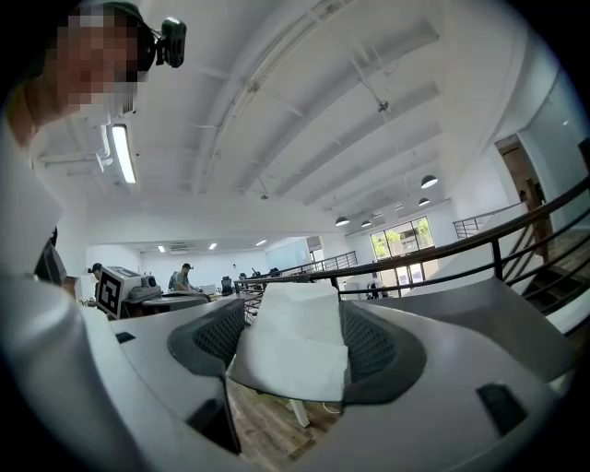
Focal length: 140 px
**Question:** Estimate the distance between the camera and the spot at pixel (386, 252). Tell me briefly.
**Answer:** I'd estimate 688 cm.

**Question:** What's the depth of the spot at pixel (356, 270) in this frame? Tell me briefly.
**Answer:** It's about 121 cm away.

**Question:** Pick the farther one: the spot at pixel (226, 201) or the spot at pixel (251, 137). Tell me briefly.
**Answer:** Farther: the spot at pixel (226, 201)

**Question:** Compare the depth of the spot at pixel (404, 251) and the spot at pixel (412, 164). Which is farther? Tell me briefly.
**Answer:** The spot at pixel (404, 251) is more distant.

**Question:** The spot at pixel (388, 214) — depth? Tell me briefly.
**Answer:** Approximately 642 cm.

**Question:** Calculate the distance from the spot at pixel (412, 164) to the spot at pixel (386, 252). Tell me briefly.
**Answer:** Looks like 465 cm.

